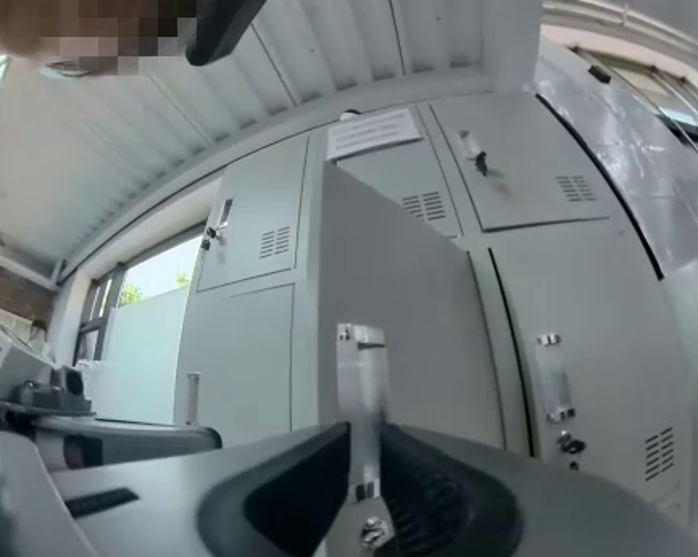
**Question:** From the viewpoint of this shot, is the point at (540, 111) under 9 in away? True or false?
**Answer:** false

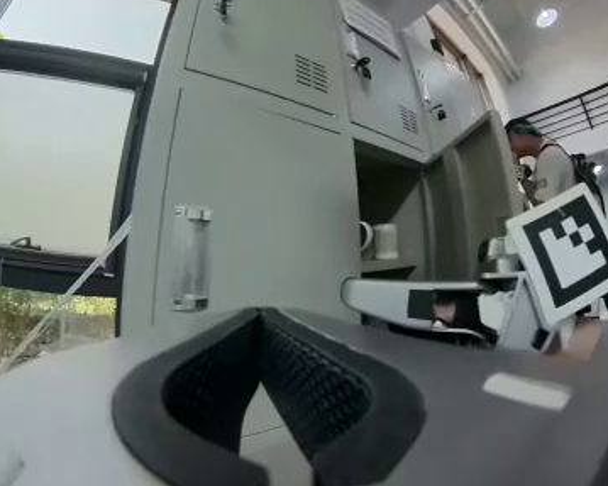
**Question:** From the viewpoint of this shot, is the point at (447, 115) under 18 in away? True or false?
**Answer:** false

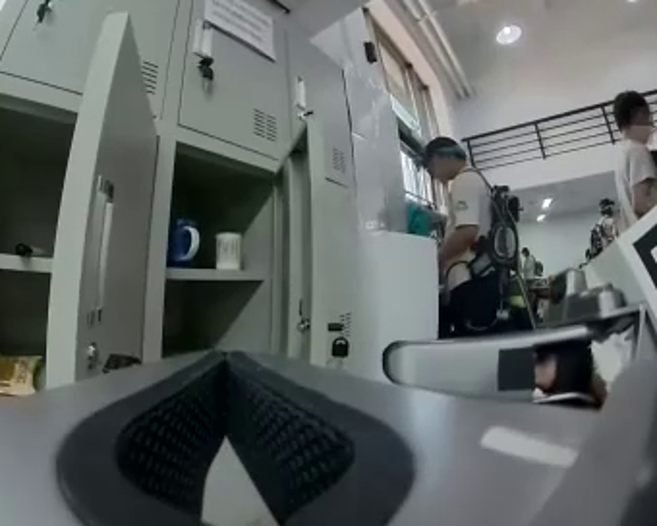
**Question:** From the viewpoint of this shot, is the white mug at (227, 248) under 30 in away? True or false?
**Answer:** true

